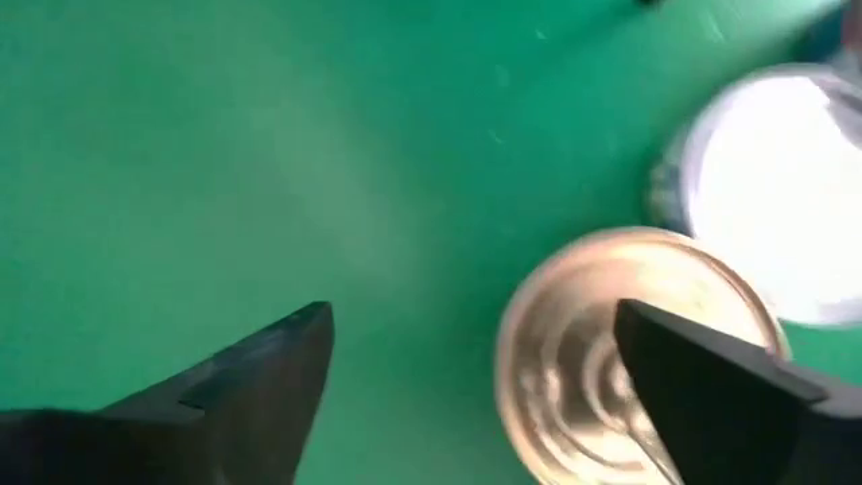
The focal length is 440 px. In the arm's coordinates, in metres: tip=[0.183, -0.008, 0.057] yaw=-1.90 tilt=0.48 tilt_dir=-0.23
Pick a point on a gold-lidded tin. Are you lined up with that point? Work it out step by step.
Gold-lidded tin: at (573, 353)
Where the gripper would land: (473, 309)
Gap right in the image ≈ 0.030 m
Gap up in the image ≈ -0.012 m
Image right, in the arm's axes = (cos(yaw), sin(yaw)) = (cos(-1.90), sin(-1.90)) = (-0.323, -0.946)
Image up, in the arm's axes = (-sin(yaw), cos(yaw)) = (0.946, -0.323)
Move = gap right · image right + gap up · image up = 0.030 · (-0.323, -0.946) + (-0.012) · (0.946, -0.323) = (-0.021, -0.025) m
New position = tip + move = (0.183, -0.008) + (-0.021, -0.025) = (0.162, -0.033) m
Length of the move = √((-0.021)² + (-0.025)²) = 0.033 m
Lined up (within 0.02 m)? 0.033 ≥ 0.02, so no
